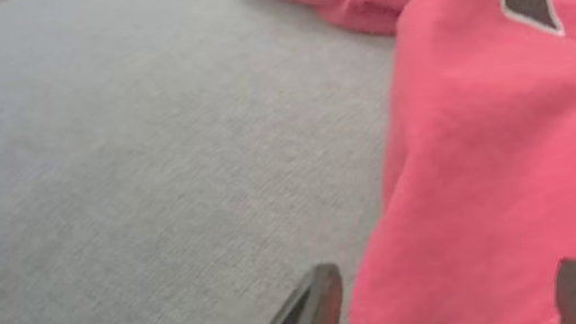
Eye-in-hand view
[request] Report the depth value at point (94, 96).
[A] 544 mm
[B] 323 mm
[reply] B
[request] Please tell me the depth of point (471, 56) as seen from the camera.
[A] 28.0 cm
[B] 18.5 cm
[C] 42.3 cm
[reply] B
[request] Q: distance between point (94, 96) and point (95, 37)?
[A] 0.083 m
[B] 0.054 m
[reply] A
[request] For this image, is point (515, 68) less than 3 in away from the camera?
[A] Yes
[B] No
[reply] B
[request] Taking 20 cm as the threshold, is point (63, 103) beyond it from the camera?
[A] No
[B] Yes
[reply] B
